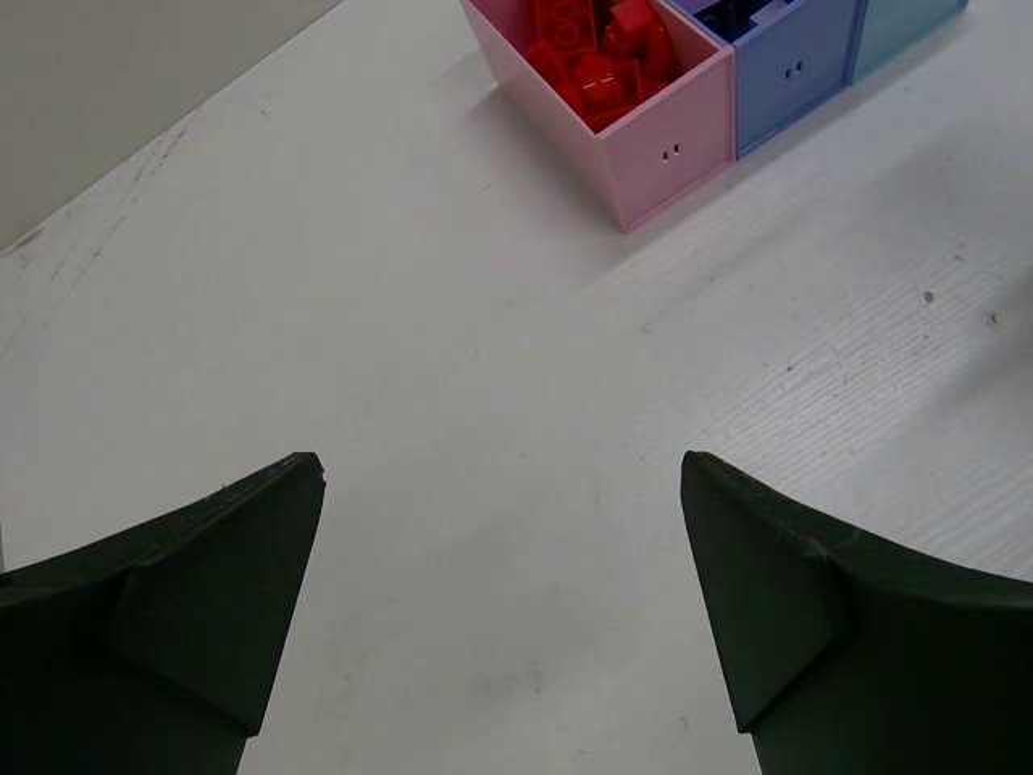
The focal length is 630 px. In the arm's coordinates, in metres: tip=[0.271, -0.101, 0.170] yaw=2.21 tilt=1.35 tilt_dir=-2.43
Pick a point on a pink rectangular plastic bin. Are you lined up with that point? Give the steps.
Pink rectangular plastic bin: pixel (675, 138)
Going straight down, the gripper lands at: (620, 578)
Offset right in the image ≈ 0.053 m
Offset up in the image ≈ 0.202 m
Image right, in the arm's axes = (cos(yaw), sin(yaw)) = (cos(2.21), sin(2.21)) = (-0.597, 0.803)
Image up, in the arm's axes = (-sin(yaw), cos(yaw)) = (-0.803, -0.597)
Move = offset right × image right + offset up × image up = 0.053 × (-0.597, 0.803) + 0.202 × (-0.803, -0.597) = (-0.194, -0.078) m
New position = tip + move = (0.271, -0.101) + (-0.194, -0.078) = (0.077, -0.179) m
Length of the move = √((-0.194)² + (-0.078)²) = 0.209 m
Lined up (within 0.02 m)? 0.209 ≥ 0.02, so no
